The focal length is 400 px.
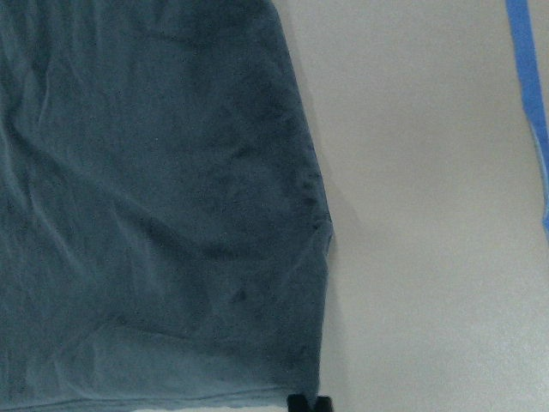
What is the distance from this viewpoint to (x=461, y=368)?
25.6cm

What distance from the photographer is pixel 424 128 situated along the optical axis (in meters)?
0.231

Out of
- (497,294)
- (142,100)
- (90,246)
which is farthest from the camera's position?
(90,246)

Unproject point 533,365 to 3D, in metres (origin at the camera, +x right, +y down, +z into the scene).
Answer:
(0.158, 0.099, 0.243)

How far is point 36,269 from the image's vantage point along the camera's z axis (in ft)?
1.080

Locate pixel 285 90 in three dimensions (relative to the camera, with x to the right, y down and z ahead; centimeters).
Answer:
(0.6, -7.1, 24.6)

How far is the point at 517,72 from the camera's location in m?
0.212

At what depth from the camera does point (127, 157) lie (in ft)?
0.947

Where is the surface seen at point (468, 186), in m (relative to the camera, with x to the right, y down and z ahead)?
(0.112, -0.011, 0.231)

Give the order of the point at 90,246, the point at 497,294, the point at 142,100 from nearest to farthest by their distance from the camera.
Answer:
the point at 497,294, the point at 142,100, the point at 90,246

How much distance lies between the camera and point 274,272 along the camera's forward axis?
10.25 inches

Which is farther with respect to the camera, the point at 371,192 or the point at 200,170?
the point at 200,170

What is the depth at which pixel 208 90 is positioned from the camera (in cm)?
26.1

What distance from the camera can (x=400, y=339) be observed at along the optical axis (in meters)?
0.263

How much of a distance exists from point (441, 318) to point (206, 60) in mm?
224

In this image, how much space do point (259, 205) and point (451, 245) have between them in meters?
0.122

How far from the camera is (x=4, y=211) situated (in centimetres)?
32.8

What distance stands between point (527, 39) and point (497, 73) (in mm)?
21

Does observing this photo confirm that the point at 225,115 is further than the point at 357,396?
No

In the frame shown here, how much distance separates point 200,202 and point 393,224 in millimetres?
130

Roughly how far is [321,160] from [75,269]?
215 millimetres

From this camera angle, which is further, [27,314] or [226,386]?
[27,314]

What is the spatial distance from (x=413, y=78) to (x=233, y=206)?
137 millimetres
